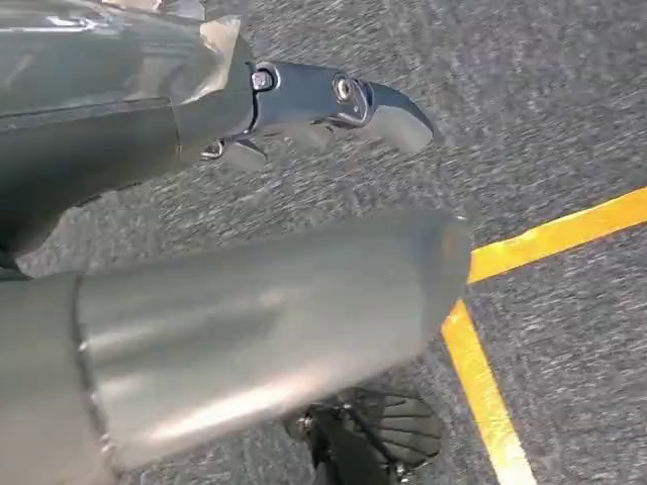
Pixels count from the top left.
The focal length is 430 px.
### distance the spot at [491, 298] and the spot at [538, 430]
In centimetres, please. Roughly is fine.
Approx. 15 centimetres

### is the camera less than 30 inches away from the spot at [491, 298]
Yes

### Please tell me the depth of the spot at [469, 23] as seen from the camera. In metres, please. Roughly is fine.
Approx. 0.53 metres

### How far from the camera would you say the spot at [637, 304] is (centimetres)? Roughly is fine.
Approx. 46 centimetres

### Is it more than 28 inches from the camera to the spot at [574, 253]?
No

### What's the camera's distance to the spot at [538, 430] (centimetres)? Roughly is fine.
Approx. 47 centimetres

